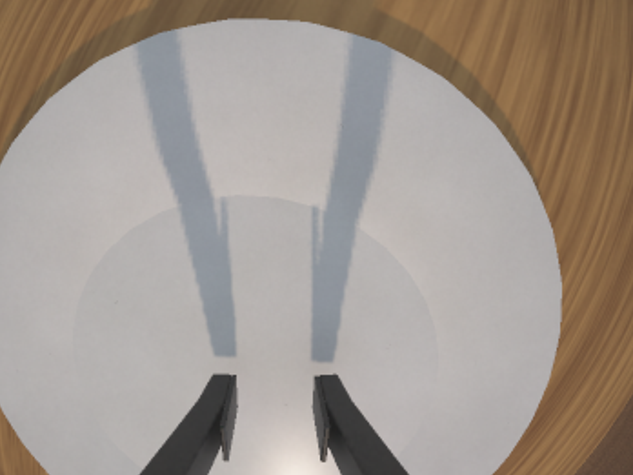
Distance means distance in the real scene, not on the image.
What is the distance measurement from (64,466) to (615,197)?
30.9 cm

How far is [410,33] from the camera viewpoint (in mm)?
106

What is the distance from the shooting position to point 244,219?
0.356 feet

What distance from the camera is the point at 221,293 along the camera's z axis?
4.41 inches

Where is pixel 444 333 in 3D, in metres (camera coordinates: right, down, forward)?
(0.049, 0.036, 0.121)

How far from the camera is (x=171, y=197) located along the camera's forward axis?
10.4cm

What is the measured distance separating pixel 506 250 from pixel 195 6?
0.461ft

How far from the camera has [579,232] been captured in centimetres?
12.6

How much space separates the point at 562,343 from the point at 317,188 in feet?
0.470

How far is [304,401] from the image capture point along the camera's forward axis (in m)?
0.122

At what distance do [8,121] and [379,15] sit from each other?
155 millimetres

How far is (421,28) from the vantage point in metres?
0.106

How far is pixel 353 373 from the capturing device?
0.122 meters

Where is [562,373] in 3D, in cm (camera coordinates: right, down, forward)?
(13.3, 7.0, 13.9)
